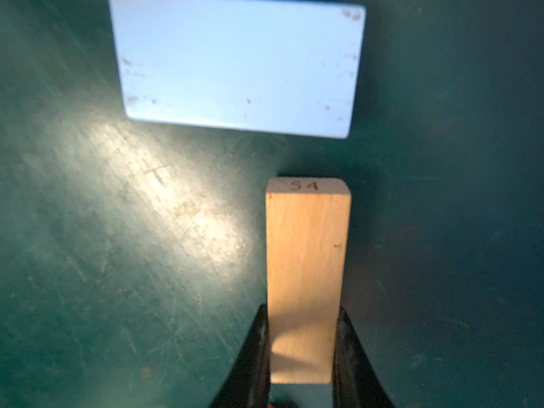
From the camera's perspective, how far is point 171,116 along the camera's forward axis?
0.212 feet

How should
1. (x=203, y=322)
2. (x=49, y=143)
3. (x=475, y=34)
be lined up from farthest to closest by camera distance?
1. (x=203, y=322)
2. (x=49, y=143)
3. (x=475, y=34)

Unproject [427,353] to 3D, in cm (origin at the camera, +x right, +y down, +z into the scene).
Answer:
(7.1, 6.4, 10.0)

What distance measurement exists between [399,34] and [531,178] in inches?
2.59

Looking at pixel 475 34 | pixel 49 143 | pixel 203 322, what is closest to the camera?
pixel 475 34

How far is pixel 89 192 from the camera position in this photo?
91 millimetres

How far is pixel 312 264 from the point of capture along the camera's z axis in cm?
7.3

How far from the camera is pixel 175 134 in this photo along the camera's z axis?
0.267ft

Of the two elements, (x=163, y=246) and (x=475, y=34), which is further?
(x=163, y=246)

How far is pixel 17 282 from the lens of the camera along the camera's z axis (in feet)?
0.358

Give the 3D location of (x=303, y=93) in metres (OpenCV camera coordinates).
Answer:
(0.008, -0.027, 0.059)

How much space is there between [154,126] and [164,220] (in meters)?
0.033

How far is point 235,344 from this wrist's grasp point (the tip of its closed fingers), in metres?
0.034

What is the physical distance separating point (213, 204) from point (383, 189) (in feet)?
0.207

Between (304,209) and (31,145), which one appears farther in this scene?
(31,145)

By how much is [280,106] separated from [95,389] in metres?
0.163

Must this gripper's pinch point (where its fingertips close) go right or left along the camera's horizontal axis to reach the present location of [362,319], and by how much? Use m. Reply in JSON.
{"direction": "right", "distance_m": 0.028}

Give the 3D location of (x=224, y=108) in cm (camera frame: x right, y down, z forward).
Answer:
(-1.3, -2.4, 6.2)

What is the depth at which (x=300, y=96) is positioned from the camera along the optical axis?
59 millimetres

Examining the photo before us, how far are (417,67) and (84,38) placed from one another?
10.4 centimetres

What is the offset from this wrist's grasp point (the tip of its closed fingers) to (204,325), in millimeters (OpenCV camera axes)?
(-42, 2, 13)

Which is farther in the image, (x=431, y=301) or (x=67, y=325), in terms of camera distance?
(x=67, y=325)

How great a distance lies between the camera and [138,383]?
124 mm

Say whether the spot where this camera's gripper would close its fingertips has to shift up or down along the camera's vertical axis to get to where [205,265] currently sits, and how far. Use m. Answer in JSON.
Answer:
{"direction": "up", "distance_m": 0.026}

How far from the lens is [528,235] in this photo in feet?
0.259

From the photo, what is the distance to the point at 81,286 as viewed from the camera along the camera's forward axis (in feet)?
0.350
